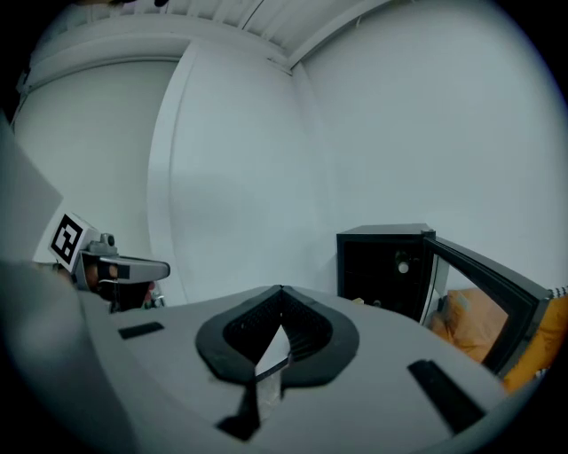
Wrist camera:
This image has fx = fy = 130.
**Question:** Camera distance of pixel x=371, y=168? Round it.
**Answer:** Approximately 0.71 m.

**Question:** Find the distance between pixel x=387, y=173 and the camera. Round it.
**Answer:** Looks like 0.64 m.

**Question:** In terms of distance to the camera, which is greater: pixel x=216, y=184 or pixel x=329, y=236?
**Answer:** Pixel x=329, y=236.

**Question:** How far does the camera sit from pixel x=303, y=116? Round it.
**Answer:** Close to 1.01 m.

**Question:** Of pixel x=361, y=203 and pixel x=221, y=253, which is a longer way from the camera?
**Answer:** Pixel x=361, y=203 is the farther one.

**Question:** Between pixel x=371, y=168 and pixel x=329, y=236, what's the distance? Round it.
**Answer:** I get 0.54 m.

